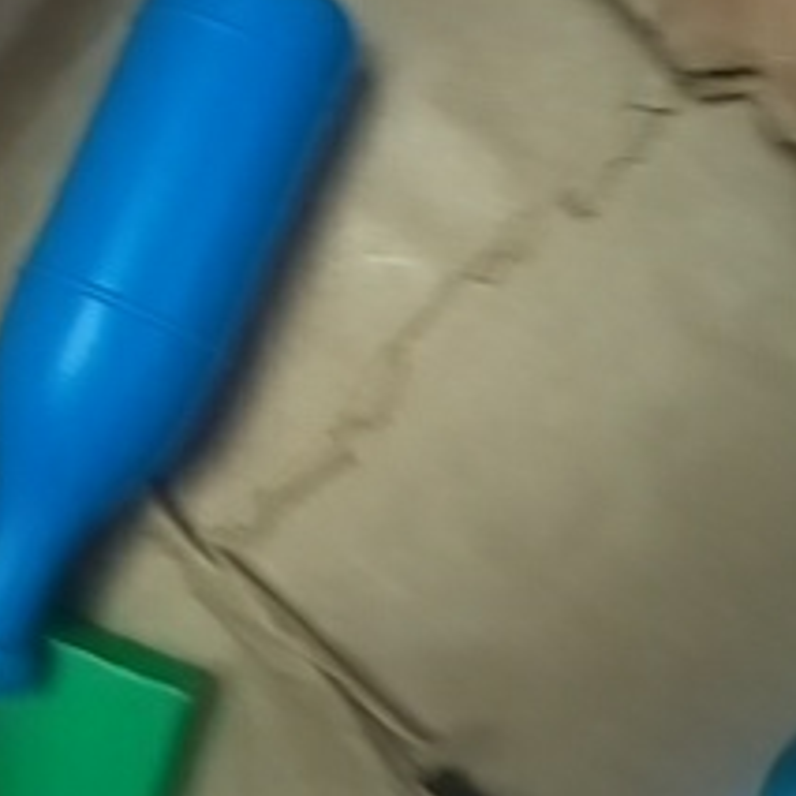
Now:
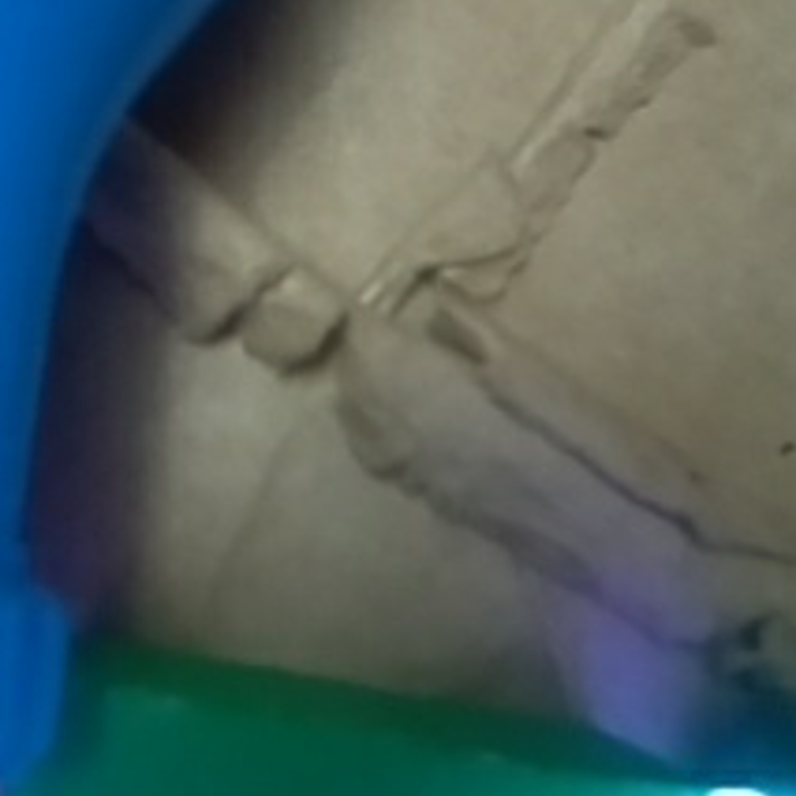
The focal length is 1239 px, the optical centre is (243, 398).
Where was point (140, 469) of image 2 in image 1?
[116, 578]
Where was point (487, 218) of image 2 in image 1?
[249, 516]
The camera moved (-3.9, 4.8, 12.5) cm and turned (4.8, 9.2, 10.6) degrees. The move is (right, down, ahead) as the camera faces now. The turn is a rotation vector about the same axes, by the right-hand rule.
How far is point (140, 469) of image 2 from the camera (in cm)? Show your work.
Same point in image 1: (116, 578)
Lens distortion: small
Corrected for the turn = (116, 578) rotated by (-4.8, -9.2, -10.6) degrees = (-46, 732)
Disparity in y = 732 - 469 = 263 px
Pixels from centre = 732 - 398 = 334 px
Depth = (focal length * move down - pixels from centre * move ahead) / disparity = (1239 * 4.8 - 334 * 12.5) / 263 = (5947.2 - 4175) / 263 = 1772.2 / 263 = 6.7 cm
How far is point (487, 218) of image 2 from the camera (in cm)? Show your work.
Same point in image 1: (249, 516)
Lens distortion: small
Corrected for the turn = (249, 516) rotated by (-4.8, -9.2, -10.6) degrees = (80, 639)
Disparity in y = 639 - 218 = 421 px
Pixels from centre = 639 - 398 = 241 px
Depth = (focal length * move down - pixels from centre * move ahead) / disparity = (1239 * 4.8 - 241 * 12.5) / 421 = (5947.2 - 3012.5) / 421 = 2934.7 / 421 = 7.0 cm
